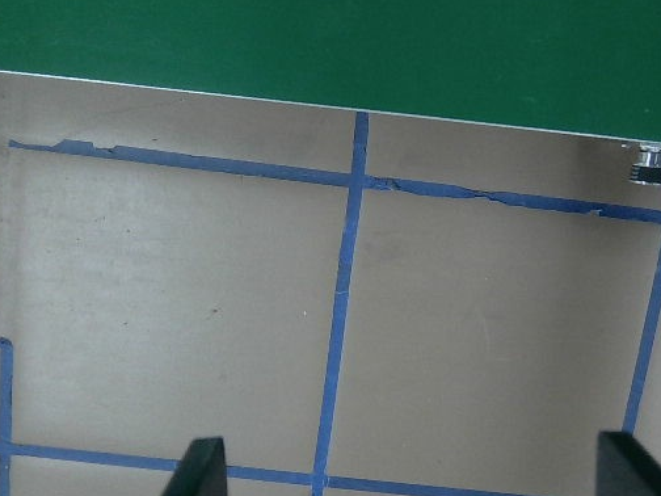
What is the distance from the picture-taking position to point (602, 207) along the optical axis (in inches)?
17.37

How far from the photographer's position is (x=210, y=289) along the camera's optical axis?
1.517 ft

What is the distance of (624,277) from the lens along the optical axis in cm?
45.1

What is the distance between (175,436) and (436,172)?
0.29 meters

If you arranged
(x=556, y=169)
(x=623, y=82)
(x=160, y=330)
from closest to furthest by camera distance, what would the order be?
(x=623, y=82), (x=556, y=169), (x=160, y=330)

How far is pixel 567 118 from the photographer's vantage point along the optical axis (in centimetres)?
35.7

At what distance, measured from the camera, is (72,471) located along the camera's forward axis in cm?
49.5

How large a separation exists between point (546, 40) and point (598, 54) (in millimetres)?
33

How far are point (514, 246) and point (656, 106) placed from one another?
13.9 centimetres

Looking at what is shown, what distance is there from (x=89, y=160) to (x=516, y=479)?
40.7cm

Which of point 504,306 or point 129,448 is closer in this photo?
point 504,306

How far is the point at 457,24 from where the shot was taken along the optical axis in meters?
0.35

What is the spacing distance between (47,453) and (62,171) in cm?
22.2

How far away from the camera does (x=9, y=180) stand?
451 millimetres

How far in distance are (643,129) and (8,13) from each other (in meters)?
0.38

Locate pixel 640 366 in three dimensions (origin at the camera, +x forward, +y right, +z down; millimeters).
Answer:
(465, 241, 92)

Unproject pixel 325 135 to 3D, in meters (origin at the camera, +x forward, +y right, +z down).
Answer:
(0.437, -0.003, -0.081)

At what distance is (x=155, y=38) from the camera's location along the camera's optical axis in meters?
0.36

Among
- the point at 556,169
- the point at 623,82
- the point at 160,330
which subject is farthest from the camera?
the point at 160,330

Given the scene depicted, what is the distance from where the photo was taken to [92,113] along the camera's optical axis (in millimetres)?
439

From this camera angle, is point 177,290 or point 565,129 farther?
point 177,290

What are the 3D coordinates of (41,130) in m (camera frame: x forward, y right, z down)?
(0.443, -0.206, -0.084)
